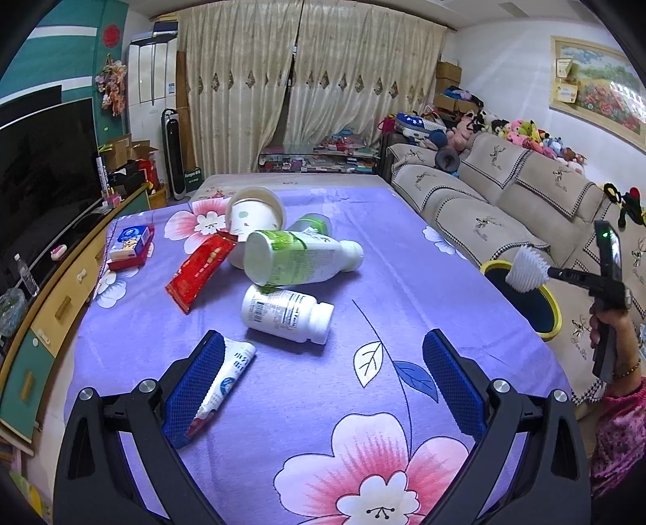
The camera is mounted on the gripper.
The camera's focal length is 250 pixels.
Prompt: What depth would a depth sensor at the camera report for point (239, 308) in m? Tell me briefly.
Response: Looks like 0.27 meters.

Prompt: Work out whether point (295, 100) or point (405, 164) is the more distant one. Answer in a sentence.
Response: It's point (295, 100).

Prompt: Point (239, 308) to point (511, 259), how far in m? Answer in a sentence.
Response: I get 1.15 meters.

